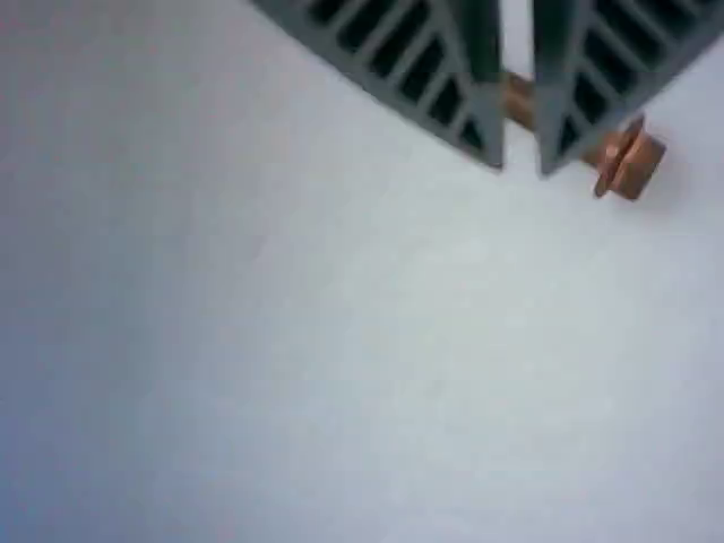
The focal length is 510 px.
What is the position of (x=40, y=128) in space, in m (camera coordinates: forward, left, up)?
(0.245, 0.147, 0.065)

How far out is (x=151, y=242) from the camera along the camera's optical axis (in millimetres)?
246

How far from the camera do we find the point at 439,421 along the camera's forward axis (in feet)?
0.865

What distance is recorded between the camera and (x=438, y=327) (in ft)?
0.894

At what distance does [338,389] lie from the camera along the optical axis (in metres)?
0.254

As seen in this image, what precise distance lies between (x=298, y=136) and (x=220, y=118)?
0.041m

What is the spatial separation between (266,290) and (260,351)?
1.18 inches

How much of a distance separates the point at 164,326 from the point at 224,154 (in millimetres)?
91

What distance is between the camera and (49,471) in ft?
0.717

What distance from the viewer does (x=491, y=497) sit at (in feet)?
0.863

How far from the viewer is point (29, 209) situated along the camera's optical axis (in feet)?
0.777

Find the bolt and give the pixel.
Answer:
[626,165]

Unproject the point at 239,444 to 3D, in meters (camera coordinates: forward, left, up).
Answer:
(0.240, 0.051, -0.083)

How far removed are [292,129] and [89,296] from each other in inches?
5.09

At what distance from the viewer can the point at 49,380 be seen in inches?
8.90
